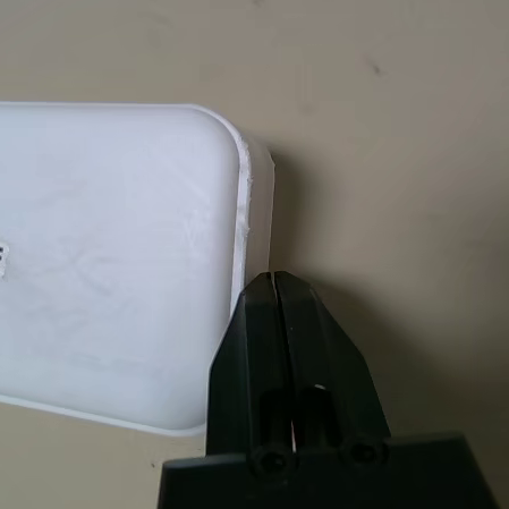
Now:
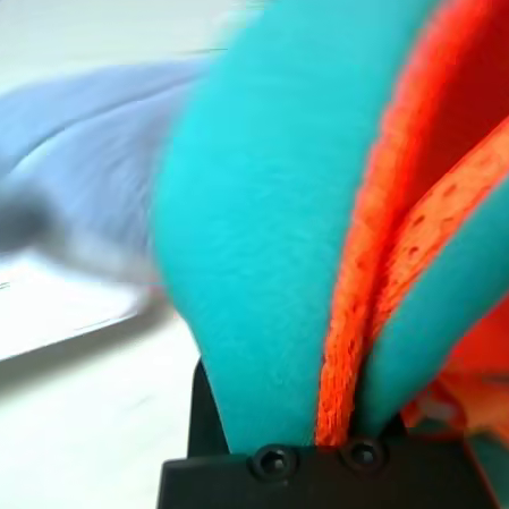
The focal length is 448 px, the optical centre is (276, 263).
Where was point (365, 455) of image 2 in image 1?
on the gripper
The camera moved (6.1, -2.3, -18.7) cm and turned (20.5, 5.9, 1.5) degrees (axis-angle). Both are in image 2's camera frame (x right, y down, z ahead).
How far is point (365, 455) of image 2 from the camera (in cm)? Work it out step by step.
Same point in image 1: it moves with the camera, so can't triangulate
Depth by eye ≈ 7.1 cm
